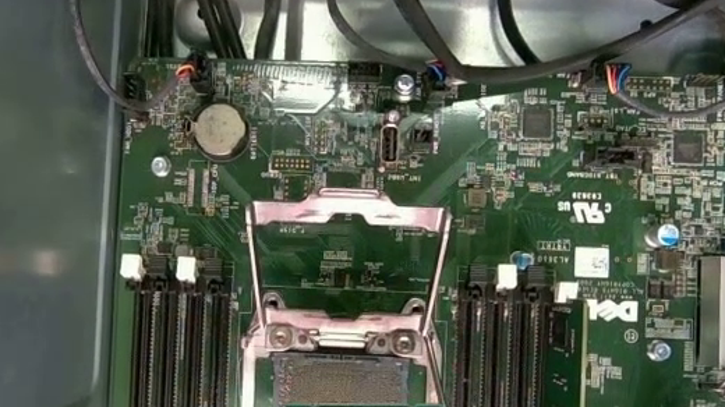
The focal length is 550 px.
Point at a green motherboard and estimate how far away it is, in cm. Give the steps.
Location: (541, 188)
Edges: (116, 298), (699, 298)
Size in pixels = 699 - 116 = 583 px
Physical size ~ 22.4 cm
Distance from the camera = focal length * physical size / size in pixels = 550 * 22.4 / 583 = 21.1 cm
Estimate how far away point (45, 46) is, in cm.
16.7
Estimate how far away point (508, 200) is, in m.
0.21
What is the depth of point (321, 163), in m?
0.22
